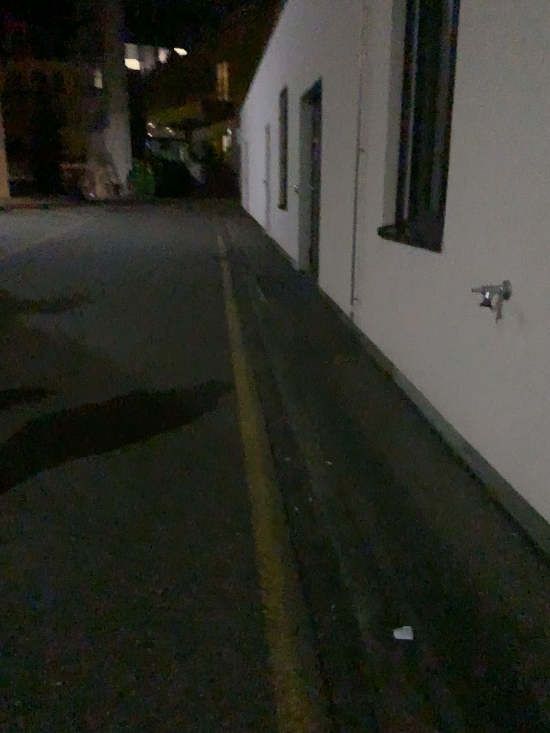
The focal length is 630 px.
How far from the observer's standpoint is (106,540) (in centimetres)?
240

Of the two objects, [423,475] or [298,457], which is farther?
[298,457]

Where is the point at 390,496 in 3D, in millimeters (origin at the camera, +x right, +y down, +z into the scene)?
(495, 554, 2682)

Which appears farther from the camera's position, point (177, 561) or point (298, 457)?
point (298, 457)

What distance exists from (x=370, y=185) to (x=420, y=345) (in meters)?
1.52

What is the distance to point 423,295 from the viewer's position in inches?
138

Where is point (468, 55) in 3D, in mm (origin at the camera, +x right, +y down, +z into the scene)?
(854, -1379, 2755)

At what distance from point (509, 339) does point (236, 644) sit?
1.50 meters

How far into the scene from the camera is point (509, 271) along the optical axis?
8.02ft

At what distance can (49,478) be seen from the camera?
2.87 m

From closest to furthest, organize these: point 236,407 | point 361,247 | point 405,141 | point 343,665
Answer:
point 343,665, point 236,407, point 405,141, point 361,247

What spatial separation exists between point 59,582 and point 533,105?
2.35 metres

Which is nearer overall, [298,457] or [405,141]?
[298,457]

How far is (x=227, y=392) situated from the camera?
4.00m

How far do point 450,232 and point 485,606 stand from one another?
1.79 m

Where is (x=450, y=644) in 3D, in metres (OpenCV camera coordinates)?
(0.51, 0.80, 1.83)

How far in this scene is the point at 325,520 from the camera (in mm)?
2551

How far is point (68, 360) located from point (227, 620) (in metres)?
2.95

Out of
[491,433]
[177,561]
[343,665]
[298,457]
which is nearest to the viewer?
[343,665]

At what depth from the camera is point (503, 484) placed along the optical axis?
8.41 ft

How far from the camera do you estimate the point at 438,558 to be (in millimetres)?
2238

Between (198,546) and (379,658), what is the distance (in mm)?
829

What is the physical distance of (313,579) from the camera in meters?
2.21
